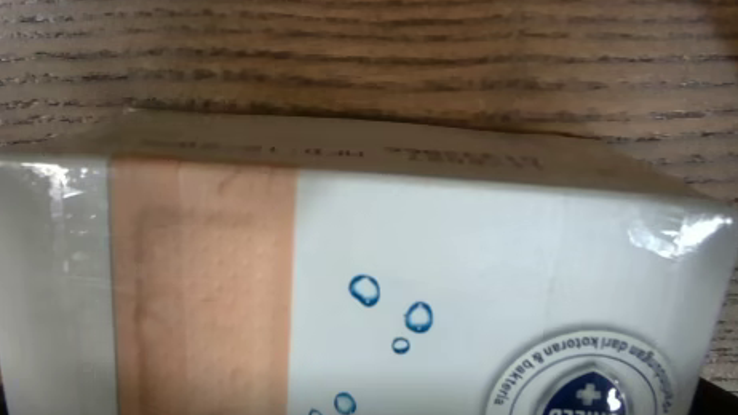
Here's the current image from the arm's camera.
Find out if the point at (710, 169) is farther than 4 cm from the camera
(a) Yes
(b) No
a
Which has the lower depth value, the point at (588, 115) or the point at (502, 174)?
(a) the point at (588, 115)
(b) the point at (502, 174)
b
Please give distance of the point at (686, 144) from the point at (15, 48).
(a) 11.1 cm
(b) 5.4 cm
a
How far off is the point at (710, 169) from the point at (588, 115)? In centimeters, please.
2.3 cm
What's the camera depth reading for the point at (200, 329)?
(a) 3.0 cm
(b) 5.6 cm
b
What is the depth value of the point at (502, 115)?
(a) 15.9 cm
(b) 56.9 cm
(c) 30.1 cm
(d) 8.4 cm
d
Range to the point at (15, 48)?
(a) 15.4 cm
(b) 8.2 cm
b
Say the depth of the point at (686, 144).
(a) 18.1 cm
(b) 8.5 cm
b
